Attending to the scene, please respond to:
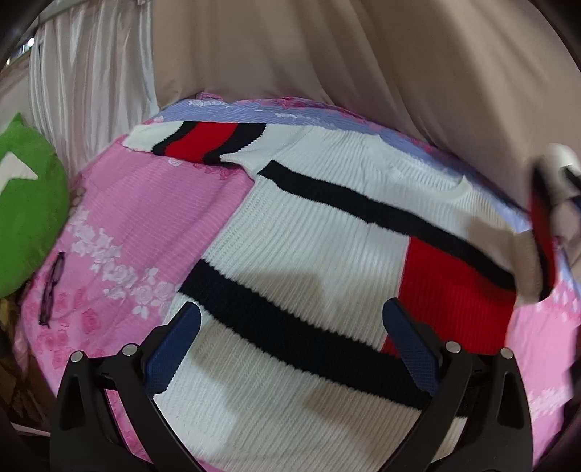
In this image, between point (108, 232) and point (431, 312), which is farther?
point (108, 232)

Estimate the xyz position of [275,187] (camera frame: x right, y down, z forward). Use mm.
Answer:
(-18, -67, 293)

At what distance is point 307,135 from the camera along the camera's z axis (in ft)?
1.203

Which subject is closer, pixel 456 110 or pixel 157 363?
pixel 157 363

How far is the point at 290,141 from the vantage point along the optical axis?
0.356 metres

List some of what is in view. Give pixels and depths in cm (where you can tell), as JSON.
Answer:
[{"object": "green cushion", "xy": [29, 217]}, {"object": "pink floral bed cover", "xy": [138, 225], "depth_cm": 26.2}, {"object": "white knit sweater", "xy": [309, 231], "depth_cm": 26.0}, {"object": "dark slit", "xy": [51, 287]}]

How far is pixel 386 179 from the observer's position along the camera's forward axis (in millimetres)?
320

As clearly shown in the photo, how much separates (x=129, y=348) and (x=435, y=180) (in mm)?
440

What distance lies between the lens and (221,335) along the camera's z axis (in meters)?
0.191

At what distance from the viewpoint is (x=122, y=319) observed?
0.187 m

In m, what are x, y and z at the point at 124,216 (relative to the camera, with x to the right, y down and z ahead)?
(-0.249, -0.032, 0.270)

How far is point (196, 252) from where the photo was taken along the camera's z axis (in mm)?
237

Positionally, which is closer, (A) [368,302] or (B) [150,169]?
(A) [368,302]

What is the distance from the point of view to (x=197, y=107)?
46.8cm

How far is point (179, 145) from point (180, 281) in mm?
279

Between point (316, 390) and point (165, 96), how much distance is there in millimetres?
737

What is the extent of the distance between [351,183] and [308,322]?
20.4 cm

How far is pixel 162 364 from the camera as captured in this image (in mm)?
65
